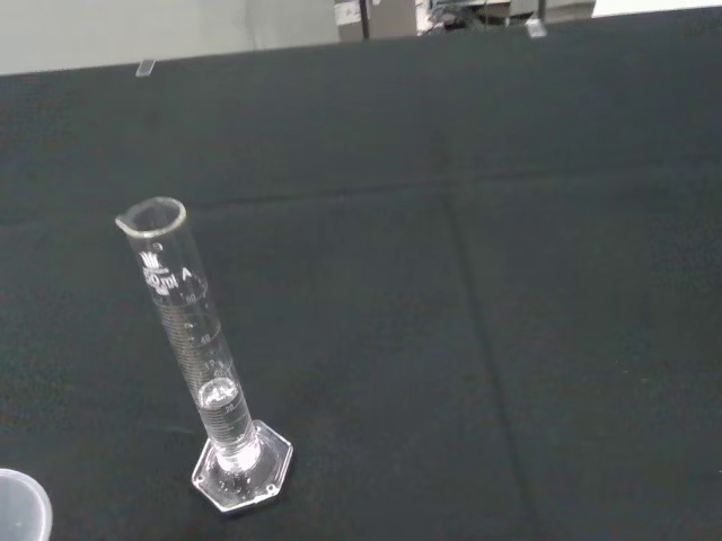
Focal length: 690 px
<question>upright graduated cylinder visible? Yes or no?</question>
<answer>yes</answer>
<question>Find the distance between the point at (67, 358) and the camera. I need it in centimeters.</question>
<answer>51.1cm</answer>
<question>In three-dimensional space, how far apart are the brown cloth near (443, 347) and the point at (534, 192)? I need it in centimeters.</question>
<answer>not in frame</answer>
